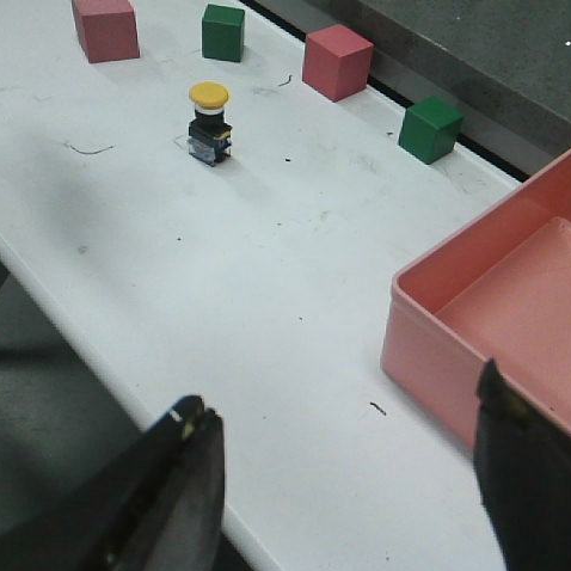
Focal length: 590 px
Input: Printed on a clear overhead transparency and flipped over, which side of the pink cube at 336,62 would the yellow cap at 209,94 show up on, left or right?
Output: right
Input: If objects are stored in an array ordered by image column, with index 0 at the left, which gets the last index: the pink cube at 336,62 or the yellow cap at 209,94?
Output: the pink cube
